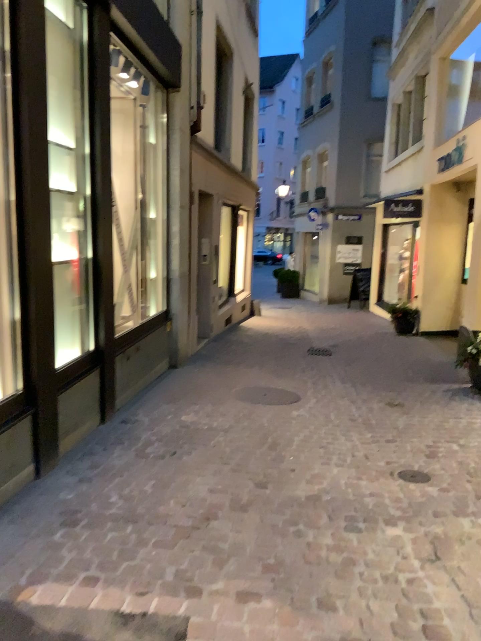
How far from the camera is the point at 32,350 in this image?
3.01 m

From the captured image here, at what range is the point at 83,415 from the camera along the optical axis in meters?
3.88

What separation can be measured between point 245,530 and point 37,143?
2299 mm

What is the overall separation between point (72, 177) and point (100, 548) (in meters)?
2.22

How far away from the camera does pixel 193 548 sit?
2.41m

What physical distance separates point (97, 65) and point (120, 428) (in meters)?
2.68

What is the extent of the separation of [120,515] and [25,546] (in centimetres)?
47

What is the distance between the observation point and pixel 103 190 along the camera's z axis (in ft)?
12.9

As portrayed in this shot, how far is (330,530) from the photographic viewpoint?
264 cm

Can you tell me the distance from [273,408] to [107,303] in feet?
5.62

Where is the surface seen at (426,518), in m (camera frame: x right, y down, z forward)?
(0.99, 1.08, 2.81)

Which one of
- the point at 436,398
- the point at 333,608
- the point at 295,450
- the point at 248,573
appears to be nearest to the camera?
the point at 333,608

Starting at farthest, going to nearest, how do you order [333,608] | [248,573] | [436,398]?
[436,398]
[248,573]
[333,608]

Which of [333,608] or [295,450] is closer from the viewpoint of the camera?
[333,608]

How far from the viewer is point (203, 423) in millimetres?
4223

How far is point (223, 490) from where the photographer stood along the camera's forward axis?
3.03m

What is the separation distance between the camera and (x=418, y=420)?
4348mm

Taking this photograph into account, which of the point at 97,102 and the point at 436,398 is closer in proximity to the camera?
the point at 97,102

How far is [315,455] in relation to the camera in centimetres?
366

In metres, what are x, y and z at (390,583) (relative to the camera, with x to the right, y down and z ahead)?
(0.63, 1.13, 2.22)

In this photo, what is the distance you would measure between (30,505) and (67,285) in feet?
4.25

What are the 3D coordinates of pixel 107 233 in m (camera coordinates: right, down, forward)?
(-1.01, -0.62, 4.09)
